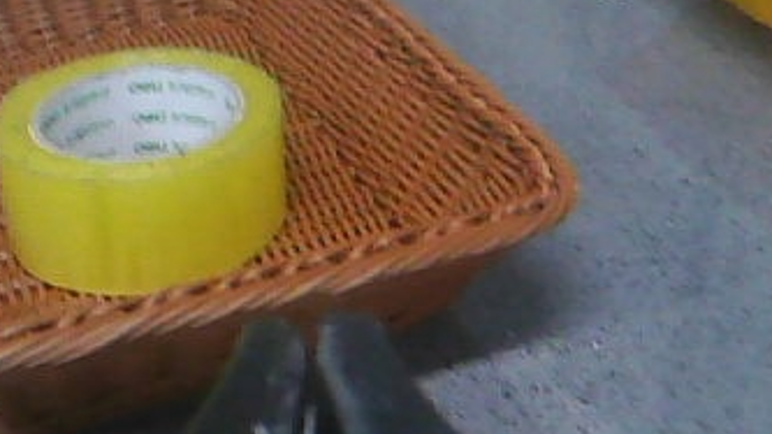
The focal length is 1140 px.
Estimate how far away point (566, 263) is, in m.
0.450
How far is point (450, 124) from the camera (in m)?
0.440
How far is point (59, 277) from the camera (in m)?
0.419
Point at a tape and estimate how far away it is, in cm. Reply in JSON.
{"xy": [168, 119], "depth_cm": 46.2}
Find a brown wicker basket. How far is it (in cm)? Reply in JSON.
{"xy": [420, 175], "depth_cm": 45.1}
